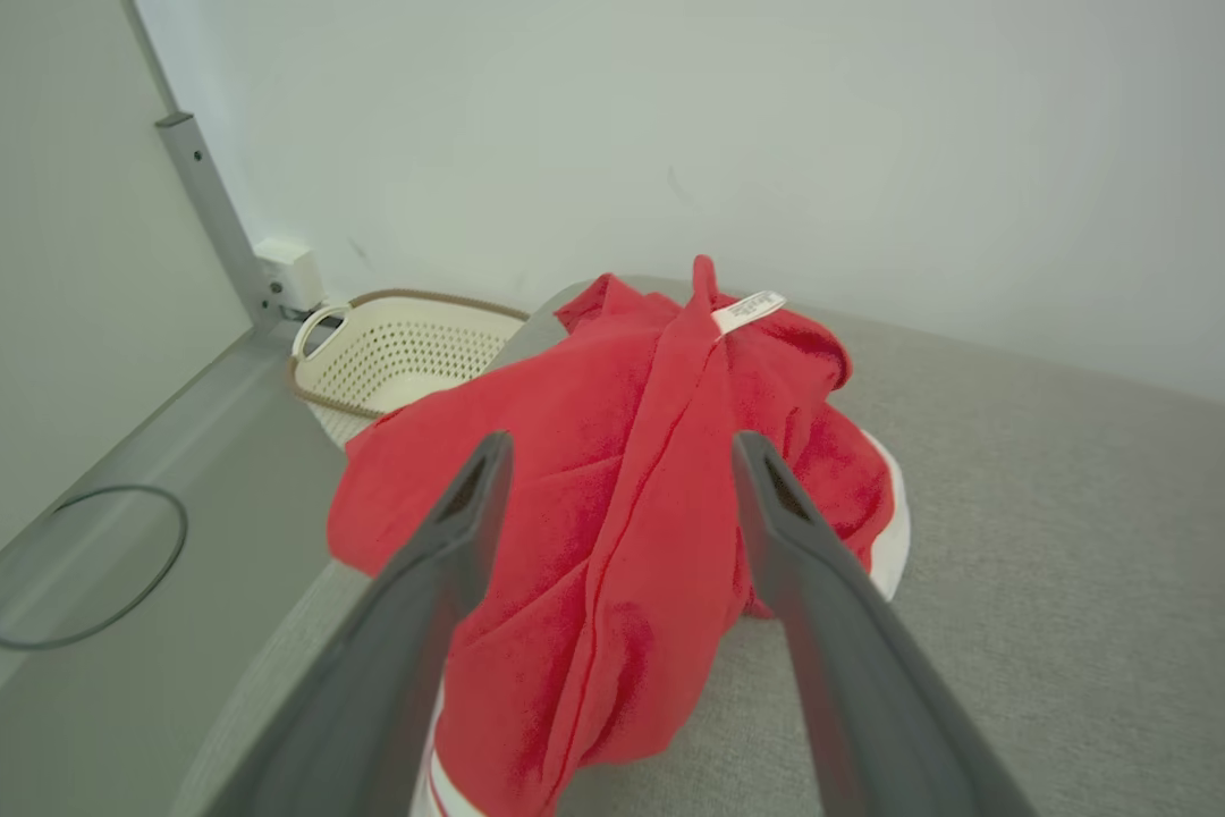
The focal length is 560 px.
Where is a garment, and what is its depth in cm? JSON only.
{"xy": [618, 594], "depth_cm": 17.1}
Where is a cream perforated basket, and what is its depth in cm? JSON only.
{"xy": [416, 342], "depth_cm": 83.4}
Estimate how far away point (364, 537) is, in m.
0.211
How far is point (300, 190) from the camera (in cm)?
74.4
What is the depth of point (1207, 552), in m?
0.261
